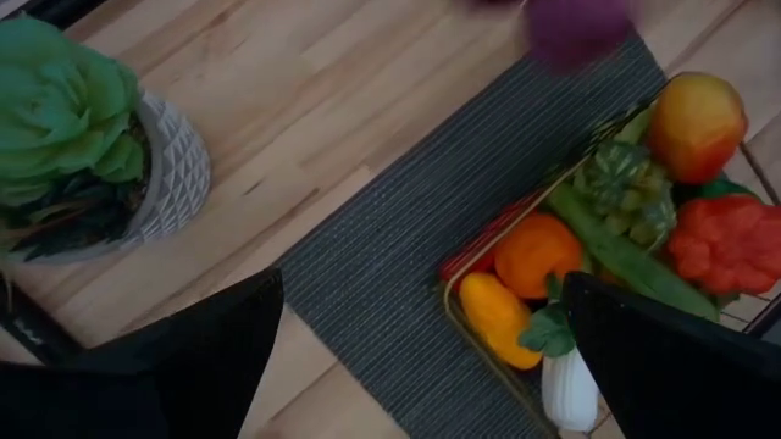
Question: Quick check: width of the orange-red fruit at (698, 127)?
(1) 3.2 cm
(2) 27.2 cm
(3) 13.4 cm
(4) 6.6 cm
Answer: 4

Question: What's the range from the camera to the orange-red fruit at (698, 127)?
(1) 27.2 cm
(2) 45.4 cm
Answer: 1

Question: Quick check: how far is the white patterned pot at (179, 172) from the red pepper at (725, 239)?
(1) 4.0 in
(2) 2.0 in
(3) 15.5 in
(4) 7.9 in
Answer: 3

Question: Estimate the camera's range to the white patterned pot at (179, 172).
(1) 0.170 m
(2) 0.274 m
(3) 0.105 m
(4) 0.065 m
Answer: 2

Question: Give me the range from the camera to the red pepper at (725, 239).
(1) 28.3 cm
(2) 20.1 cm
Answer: 1

